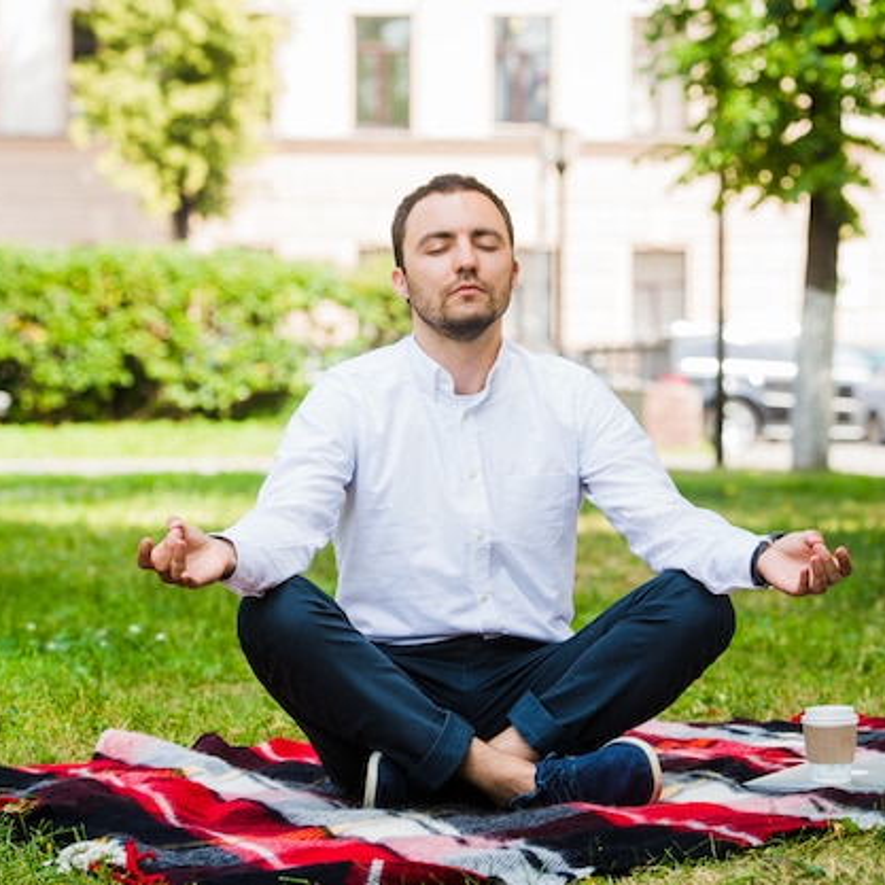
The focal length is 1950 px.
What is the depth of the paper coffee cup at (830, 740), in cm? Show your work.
Endpoints: (830, 705), (830, 783)
Physical size ≈ 18.1 cm
Apparent size = 783 - 705 = 78 px
Distance from the camera = focal length · physical size / apparent size = 1950 · 18.1 / 78 = 452.5 cm
